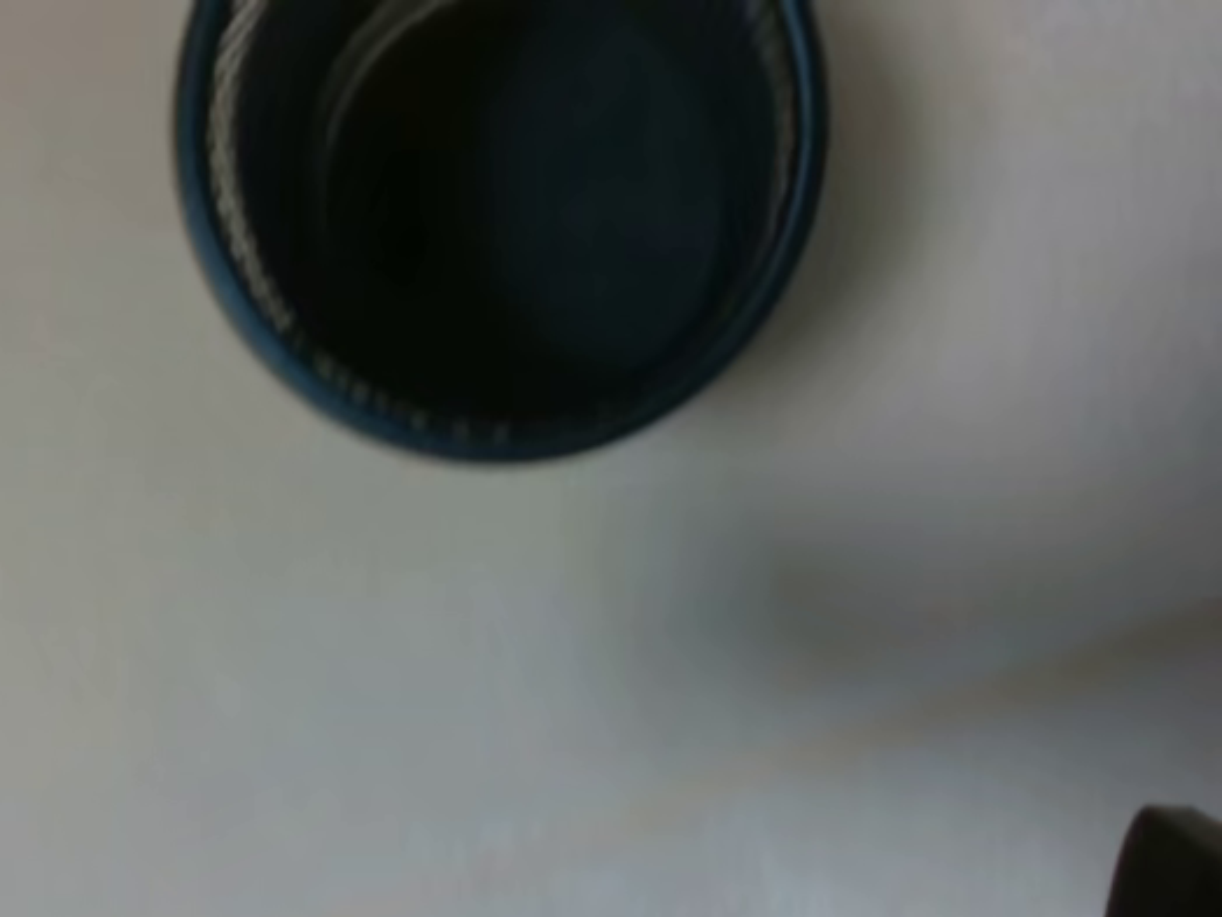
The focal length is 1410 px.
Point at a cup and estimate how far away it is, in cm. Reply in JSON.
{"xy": [500, 211], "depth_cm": 28.5}
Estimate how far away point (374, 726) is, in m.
0.303
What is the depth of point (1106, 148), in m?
0.280
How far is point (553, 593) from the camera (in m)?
0.298
